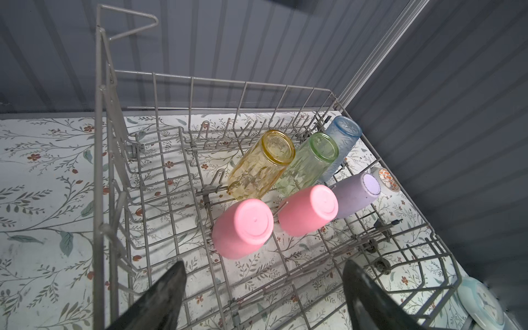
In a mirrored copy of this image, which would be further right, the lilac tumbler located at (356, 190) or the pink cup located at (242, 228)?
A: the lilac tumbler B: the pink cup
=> B
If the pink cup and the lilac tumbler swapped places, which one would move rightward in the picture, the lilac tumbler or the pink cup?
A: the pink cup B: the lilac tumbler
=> A
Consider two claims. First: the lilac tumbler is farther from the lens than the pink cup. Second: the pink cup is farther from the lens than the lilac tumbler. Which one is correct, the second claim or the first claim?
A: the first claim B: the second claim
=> A
